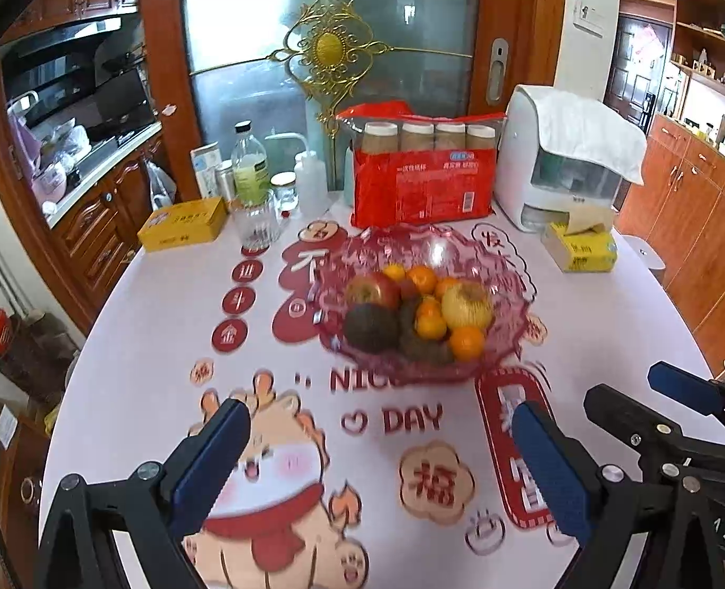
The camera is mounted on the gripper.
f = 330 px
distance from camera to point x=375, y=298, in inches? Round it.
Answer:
around 15 in
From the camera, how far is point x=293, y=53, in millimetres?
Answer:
around 511 mm
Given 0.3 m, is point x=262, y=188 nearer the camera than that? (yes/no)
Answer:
no
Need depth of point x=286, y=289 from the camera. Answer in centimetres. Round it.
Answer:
around 49 cm
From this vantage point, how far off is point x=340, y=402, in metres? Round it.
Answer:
around 0.36 m
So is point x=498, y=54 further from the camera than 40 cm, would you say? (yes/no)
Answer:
yes
